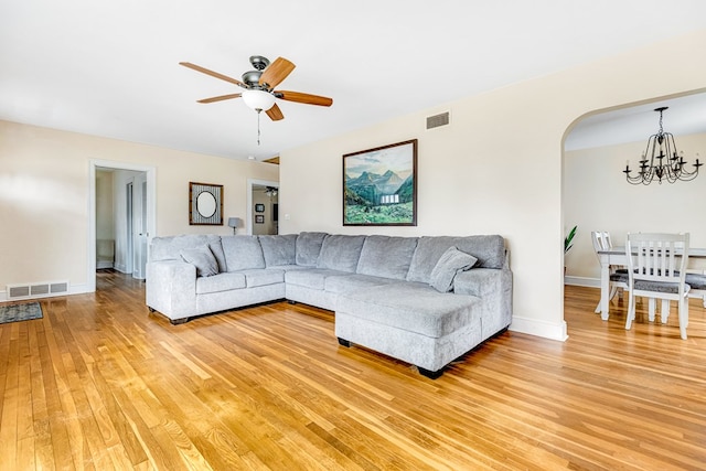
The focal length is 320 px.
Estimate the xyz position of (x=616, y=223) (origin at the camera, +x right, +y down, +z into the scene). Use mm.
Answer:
(4434, -205, 5398)

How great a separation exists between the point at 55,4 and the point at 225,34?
3.37 ft

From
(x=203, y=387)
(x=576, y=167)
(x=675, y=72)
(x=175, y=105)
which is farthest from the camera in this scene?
(x=576, y=167)

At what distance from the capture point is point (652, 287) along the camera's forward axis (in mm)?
3133

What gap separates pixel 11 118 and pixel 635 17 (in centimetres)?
685

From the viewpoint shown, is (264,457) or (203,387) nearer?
(264,457)

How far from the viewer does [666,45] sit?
2449 millimetres

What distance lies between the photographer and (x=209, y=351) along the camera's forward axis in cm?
268

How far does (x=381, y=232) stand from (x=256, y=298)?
190 cm

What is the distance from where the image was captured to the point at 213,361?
2482 millimetres

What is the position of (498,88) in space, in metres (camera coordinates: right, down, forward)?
(1.49, -1.51, 3.30)

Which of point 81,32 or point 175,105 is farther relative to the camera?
point 175,105

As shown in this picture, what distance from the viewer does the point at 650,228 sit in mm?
5066

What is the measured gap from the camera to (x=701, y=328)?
3213mm

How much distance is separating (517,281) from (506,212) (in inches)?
28.3

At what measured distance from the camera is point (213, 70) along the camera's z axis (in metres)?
2.92

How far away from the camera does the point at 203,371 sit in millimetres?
2305

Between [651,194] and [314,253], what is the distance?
212 inches

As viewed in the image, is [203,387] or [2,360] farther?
[2,360]

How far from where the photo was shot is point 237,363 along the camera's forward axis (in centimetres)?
244

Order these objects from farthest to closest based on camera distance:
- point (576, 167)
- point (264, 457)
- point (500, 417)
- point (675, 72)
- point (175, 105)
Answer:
point (576, 167), point (175, 105), point (675, 72), point (500, 417), point (264, 457)

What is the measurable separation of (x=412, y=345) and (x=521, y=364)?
2.99 feet

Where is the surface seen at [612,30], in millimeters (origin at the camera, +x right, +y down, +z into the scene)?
(1893, -1495, 2334)
